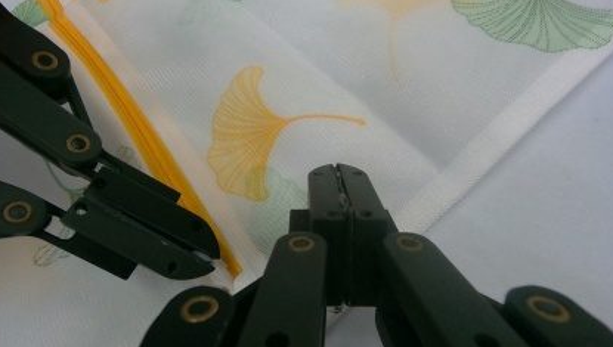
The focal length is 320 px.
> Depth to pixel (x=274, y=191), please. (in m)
0.115 m.
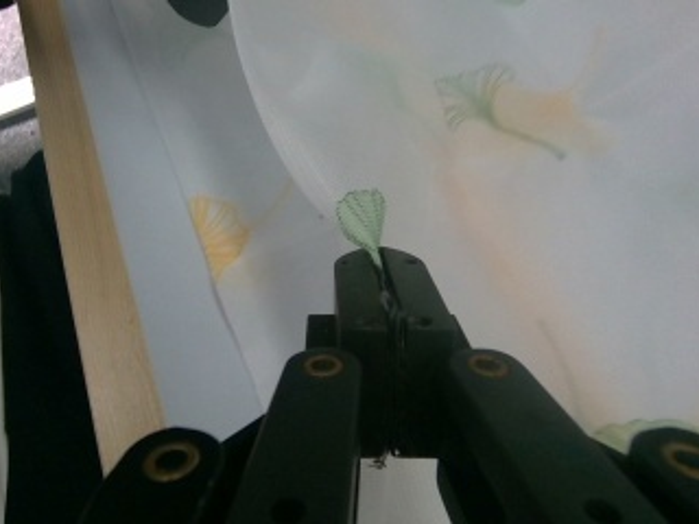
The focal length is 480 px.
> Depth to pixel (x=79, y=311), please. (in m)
0.200 m.
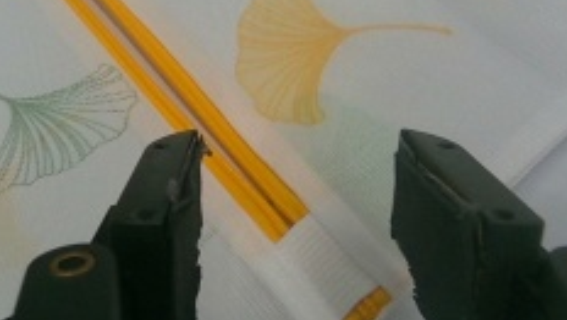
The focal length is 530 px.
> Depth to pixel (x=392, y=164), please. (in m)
0.141 m.
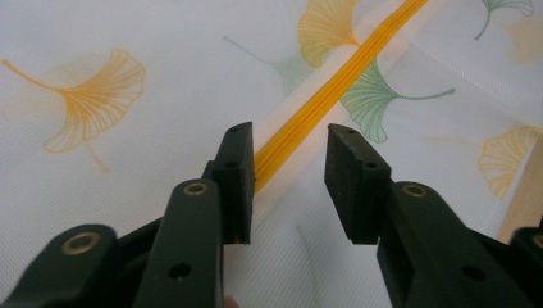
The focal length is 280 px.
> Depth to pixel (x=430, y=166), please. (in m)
0.147 m.
